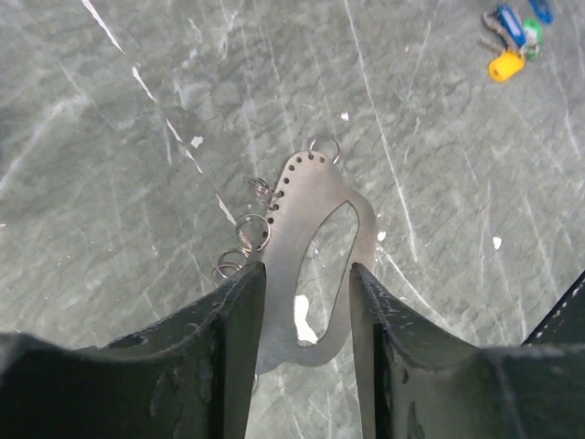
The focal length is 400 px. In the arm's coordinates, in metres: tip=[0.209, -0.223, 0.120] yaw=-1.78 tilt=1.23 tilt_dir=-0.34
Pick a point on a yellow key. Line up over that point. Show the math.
Yellow key: pixel (505, 66)
Where the gripper would land: (251, 300)
Offset right in the picture ≈ 0.223 m
Offset up in the picture ≈ 0.230 m
Picture right, in the arm's axes = (cos(yaw), sin(yaw)) = (cos(-1.78), sin(-1.78)) = (-0.208, -0.978)
Picture up, in the arm's axes = (-sin(yaw), cos(yaw)) = (0.978, -0.208)
Move = offset right × picture right + offset up × picture up = 0.223 × (-0.208, -0.978) + 0.230 × (0.978, -0.208) = (0.179, -0.266) m
Target = tip + move = (0.209, -0.223) + (0.179, -0.266) = (0.388, -0.489) m
Length of the move = √(0.179² + (-0.266)²) = 0.321 m
Lined up before the move (within 0.02 m)? 0.321 ≥ 0.02, so no
